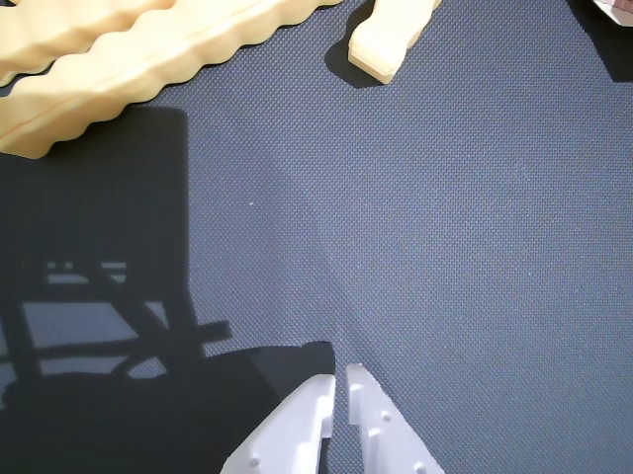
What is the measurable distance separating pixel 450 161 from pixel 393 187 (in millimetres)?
15

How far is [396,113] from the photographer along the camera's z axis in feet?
0.41

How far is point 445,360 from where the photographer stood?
127mm

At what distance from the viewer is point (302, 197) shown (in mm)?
126

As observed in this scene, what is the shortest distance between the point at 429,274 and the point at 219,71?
0.231ft

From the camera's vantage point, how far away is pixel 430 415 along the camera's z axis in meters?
0.13

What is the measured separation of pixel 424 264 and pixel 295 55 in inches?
2.31

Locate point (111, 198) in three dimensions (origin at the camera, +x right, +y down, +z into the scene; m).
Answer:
(-0.062, -0.009, 0.125)

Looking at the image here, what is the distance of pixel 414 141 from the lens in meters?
0.12

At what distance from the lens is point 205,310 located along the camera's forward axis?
0.13 m

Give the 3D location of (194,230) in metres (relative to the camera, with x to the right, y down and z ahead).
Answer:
(-0.039, -0.001, 0.127)

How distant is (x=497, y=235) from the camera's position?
0.413 ft

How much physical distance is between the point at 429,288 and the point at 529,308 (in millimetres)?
26

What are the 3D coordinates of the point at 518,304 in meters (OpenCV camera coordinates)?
(0.040, 0.017, 0.127)

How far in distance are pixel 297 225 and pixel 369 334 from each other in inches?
1.20

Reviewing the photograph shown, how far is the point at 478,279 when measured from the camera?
0.13 meters

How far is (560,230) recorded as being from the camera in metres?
0.13

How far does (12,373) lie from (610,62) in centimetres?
19.5
